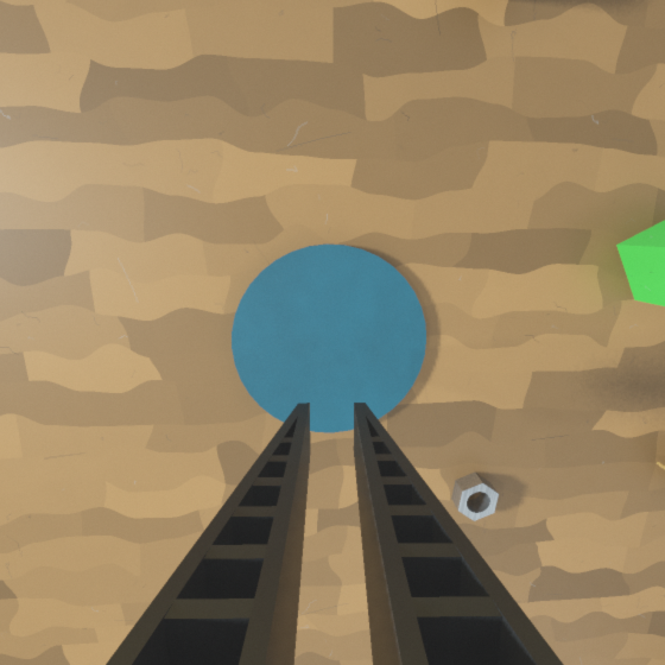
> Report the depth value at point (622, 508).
9.0in
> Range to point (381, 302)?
7.4in
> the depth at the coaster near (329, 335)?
7.4in
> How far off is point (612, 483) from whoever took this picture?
8.8in
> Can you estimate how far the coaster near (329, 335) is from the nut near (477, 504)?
4.8in
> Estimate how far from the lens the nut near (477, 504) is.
8.5in
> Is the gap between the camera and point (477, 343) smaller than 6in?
no
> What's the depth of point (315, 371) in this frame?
7.6in
